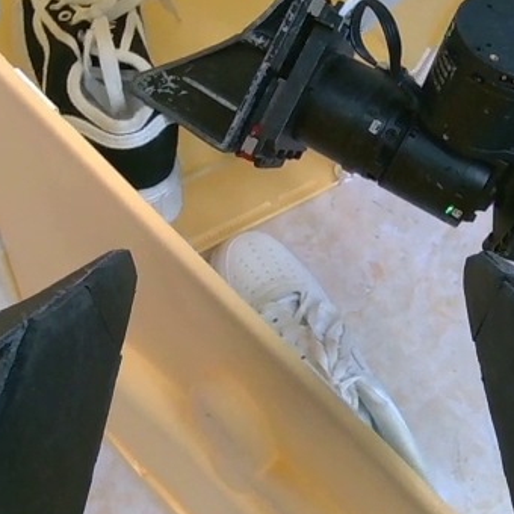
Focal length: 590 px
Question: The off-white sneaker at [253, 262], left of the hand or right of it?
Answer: Left, I think.

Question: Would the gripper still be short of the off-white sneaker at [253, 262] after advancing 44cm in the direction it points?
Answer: no

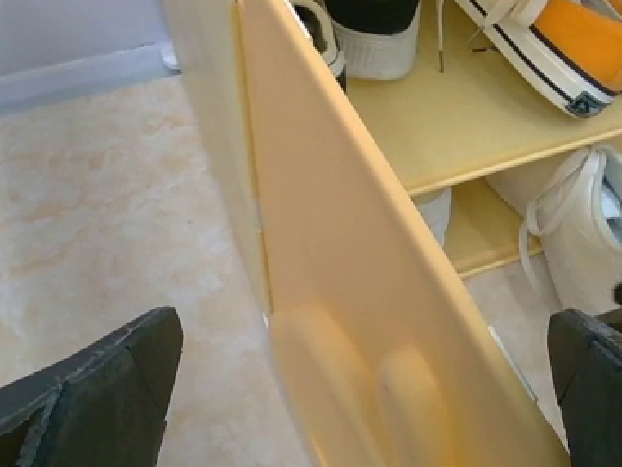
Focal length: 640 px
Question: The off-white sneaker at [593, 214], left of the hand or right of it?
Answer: Right, I think.

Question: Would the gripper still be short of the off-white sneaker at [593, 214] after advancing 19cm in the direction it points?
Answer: yes

